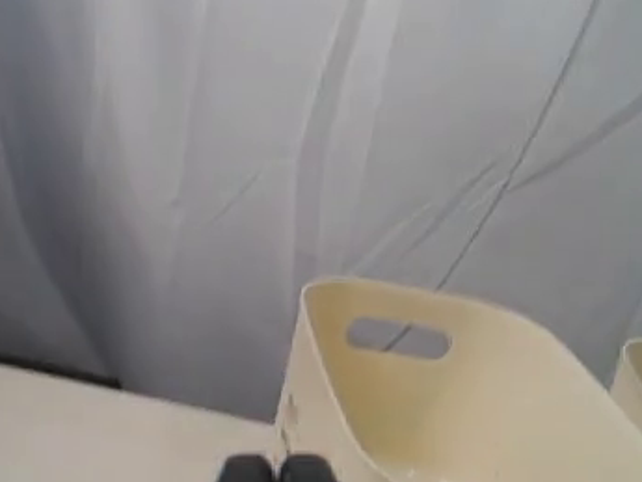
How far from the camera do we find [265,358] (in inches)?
32.97

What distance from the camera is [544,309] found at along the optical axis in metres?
0.81

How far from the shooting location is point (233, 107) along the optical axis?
753mm

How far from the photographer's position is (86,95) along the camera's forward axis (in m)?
0.77

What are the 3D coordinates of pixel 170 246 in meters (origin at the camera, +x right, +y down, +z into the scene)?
(-0.134, 0.005, 0.804)

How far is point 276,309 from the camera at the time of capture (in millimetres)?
818

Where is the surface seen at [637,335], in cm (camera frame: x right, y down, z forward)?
(27.3, 8.3, 81.1)

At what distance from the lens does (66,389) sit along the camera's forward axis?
65.2cm

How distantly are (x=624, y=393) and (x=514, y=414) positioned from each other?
2.76 inches

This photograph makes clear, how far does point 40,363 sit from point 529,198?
54.6cm

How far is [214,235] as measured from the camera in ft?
2.61

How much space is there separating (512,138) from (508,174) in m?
0.03

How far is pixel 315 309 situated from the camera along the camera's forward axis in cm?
59.1

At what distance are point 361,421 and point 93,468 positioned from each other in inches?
7.45

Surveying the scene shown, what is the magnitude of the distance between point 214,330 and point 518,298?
0.27 m

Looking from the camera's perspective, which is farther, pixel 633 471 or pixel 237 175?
pixel 237 175

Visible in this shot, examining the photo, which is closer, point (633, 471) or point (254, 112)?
point (633, 471)

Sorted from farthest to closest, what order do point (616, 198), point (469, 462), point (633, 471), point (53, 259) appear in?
point (53, 259)
point (616, 198)
point (469, 462)
point (633, 471)

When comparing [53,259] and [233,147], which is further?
[53,259]

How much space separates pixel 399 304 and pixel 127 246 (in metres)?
0.30

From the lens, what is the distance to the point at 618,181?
763 mm

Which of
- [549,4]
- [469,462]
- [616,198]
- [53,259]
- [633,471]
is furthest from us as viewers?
[53,259]

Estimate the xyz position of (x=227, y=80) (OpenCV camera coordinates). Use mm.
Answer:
(-76, -130, 745)
